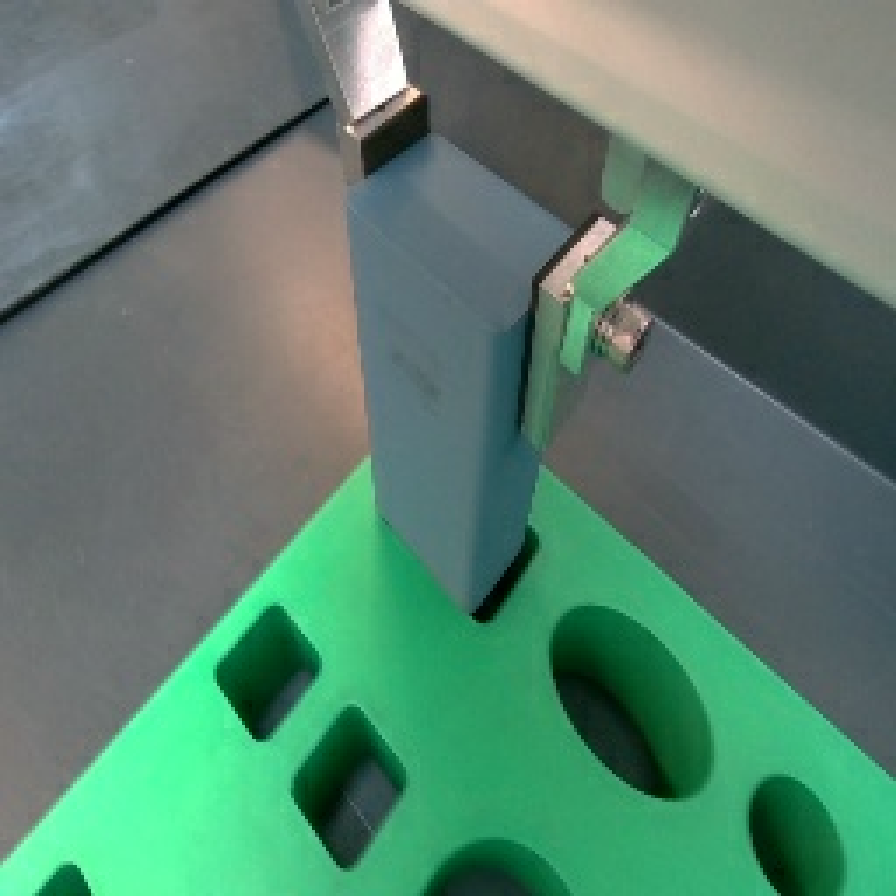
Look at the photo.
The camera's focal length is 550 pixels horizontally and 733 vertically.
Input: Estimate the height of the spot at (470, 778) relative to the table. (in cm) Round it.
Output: Its height is 5 cm.
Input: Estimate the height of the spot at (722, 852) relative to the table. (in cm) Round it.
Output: It's 5 cm up.
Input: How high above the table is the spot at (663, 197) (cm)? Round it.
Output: Its height is 17 cm.
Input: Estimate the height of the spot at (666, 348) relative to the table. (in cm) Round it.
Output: It's 0 cm up.
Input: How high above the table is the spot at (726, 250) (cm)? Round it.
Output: Its height is 5 cm.
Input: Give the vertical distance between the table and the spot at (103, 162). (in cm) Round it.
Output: Its height is 3 cm.
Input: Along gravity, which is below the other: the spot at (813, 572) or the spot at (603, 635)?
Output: It's the spot at (813, 572).
